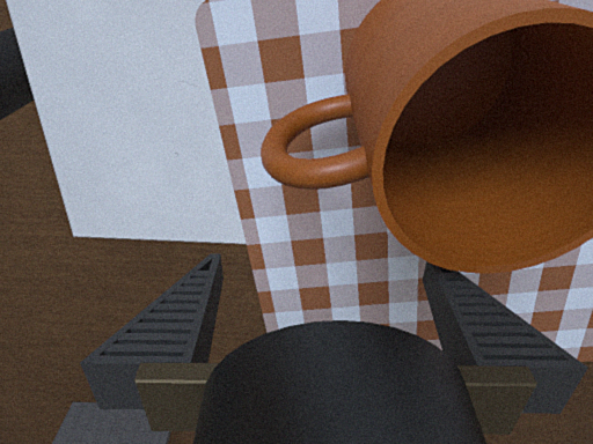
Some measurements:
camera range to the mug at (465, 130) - 213 millimetres
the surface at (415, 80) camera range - 107 millimetres
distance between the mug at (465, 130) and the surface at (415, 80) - 119 millimetres
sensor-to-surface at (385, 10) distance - 168 millimetres
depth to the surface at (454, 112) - 209 millimetres
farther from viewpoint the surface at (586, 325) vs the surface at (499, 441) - The surface at (499, 441)
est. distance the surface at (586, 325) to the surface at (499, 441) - 1931 millimetres
